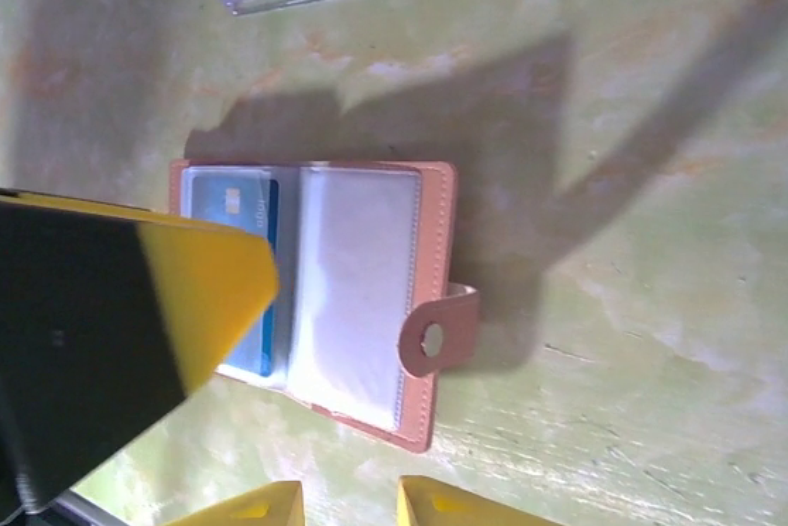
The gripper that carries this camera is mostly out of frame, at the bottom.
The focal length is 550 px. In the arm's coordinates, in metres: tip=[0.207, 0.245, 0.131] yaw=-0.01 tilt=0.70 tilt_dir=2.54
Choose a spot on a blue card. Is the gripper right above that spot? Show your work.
Blue card: pixel (250, 202)
Going straight down, the gripper lands at: (546, 371)
Gap right in the picture ≈ -0.118 m
Gap up in the picture ≈ 0.066 m
Picture right, in the arm's axes = (cos(yaw), sin(yaw)) = (cos(-0.01), sin(-0.01)) = (1.000, -0.010)
Picture up, in the arm's axes = (-sin(yaw), cos(yaw)) = (0.010, 1.000)
Move = gap right · picture right + gap up · picture up = -0.118 · (1.000, -0.010) + 0.066 · (0.010, 1.000) = (-0.117, 0.067) m
Goal = tip + move = (0.207, 0.245) + (-0.117, 0.067) = (0.090, 0.312) m
Length of the move = √((-0.117)² + 0.067²) = 0.135 m
Lined up (within 0.02 m)? 0.135 ≥ 0.02, so no
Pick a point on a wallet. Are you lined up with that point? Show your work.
Wallet: pixel (357, 289)
Going straight down, the gripper lands at: (546, 371)
Gap right in the picture ≈ -0.065 m
Gap up in the picture ≈ 0.028 m
Picture right, in the arm's axes = (cos(yaw), sin(yaw)) = (cos(-0.01), sin(-0.01)) = (1.000, -0.010)
Picture up, in the arm's axes = (-sin(yaw), cos(yaw)) = (0.010, 1.000)
Move = gap right · picture right + gap up · picture up = -0.065 · (1.000, -0.010) + 0.028 · (0.010, 1.000) = (-0.065, 0.029) m
Goal = tip + move = (0.207, 0.245) + (-0.065, 0.029) = (0.142, 0.274) m
Length of the move = √((-0.065)² + 0.029²) = 0.071 m
Lined up (within 0.02 m)? 0.071 ≥ 0.02, so no
